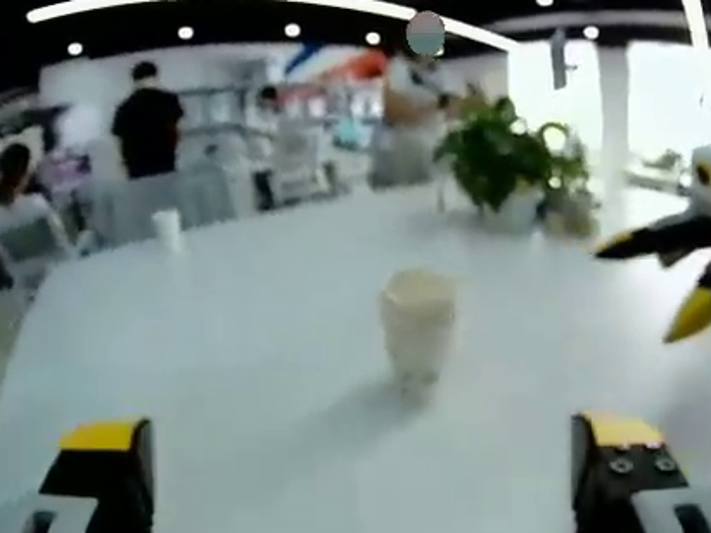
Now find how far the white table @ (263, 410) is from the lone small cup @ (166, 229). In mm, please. 671 mm
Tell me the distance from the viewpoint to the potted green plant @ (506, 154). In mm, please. 731 mm
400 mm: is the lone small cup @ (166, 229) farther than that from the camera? yes
